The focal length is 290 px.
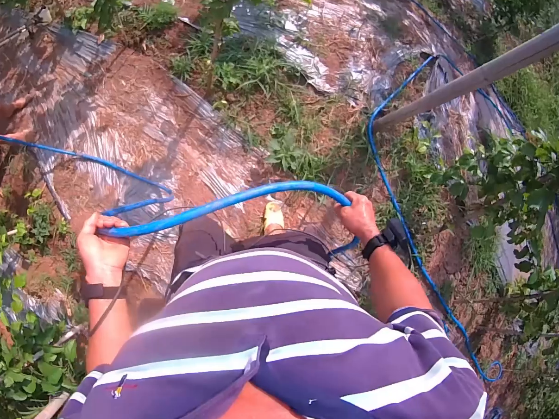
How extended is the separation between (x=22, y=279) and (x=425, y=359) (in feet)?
4.47

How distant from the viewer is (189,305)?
31.2 cm

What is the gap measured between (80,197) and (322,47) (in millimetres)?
1647

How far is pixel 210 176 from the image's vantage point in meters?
1.36

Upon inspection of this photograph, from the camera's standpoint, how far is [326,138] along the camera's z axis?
1.47 meters

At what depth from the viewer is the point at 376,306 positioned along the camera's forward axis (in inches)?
19.01

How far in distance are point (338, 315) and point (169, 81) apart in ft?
4.79

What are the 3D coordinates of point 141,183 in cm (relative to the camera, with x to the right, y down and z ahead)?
(-66.6, -11.8, 127.1)

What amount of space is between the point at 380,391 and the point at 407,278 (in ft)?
1.06

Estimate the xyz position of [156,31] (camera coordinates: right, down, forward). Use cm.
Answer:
(-66.2, -102.0, 129.4)

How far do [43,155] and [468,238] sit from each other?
2.55m

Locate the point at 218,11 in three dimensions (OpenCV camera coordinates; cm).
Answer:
(-17.9, -68.3, 80.2)

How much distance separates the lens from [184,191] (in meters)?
1.30

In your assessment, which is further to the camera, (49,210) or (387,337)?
(49,210)

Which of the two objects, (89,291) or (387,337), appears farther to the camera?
(89,291)

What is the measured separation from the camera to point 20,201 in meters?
1.15

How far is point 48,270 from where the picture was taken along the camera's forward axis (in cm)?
115.8

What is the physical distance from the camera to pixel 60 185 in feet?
3.83

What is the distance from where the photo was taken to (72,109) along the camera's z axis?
119.9 cm

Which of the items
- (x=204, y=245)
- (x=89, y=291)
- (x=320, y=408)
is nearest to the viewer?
(x=320, y=408)

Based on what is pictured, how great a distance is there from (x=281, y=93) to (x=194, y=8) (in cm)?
78.5

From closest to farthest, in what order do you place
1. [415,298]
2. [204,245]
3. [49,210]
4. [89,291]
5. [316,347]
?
[316,347], [89,291], [415,298], [204,245], [49,210]

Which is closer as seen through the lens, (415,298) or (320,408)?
(320,408)
